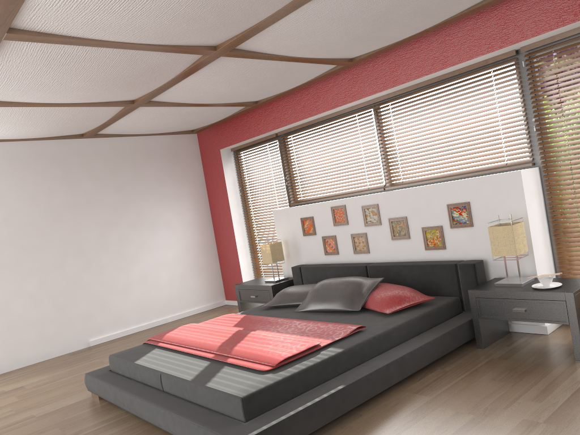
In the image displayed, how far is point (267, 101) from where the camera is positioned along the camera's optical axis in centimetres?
536

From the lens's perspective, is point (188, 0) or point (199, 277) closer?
point (188, 0)

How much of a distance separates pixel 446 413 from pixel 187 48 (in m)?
2.71

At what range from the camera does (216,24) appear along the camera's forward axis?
115 inches

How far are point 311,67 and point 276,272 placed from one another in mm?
2869

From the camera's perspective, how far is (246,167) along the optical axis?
6638 millimetres

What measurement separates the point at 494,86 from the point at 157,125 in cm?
340

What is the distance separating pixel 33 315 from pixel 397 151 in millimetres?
4240

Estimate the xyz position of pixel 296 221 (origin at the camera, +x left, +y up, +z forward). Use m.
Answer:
(-0.07, -0.05, 5.53)

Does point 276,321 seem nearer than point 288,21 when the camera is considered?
No

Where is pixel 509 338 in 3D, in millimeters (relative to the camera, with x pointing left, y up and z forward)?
(-1607, -885, 3677)

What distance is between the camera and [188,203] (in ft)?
22.4

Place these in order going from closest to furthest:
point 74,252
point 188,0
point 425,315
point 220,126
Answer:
point 188,0 → point 425,315 → point 74,252 → point 220,126

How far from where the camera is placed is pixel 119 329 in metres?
6.05

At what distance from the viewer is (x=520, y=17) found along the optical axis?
3557 mm

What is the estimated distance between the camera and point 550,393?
2700mm

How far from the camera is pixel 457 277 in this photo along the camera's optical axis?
3.91 m

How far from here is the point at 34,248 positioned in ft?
18.2

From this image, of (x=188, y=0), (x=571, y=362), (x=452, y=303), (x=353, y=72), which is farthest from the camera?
(x=353, y=72)

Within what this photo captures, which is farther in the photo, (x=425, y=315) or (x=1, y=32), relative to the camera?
(x=425, y=315)

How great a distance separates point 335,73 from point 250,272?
10.2ft

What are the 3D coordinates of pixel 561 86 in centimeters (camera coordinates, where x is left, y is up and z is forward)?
(-197, 95, 364)

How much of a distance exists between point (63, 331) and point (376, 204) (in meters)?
3.77
